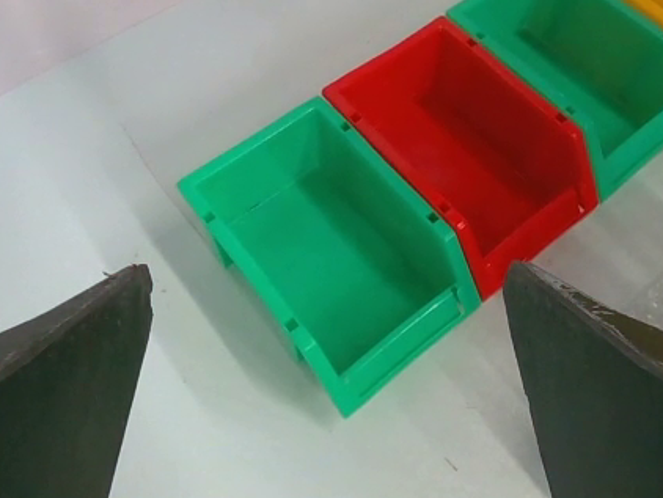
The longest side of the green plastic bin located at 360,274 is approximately 18.6 cm.
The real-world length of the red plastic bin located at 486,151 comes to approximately 18.3 cm.
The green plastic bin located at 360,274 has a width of 12.0 cm.
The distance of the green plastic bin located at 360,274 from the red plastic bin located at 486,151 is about 15.2 cm.
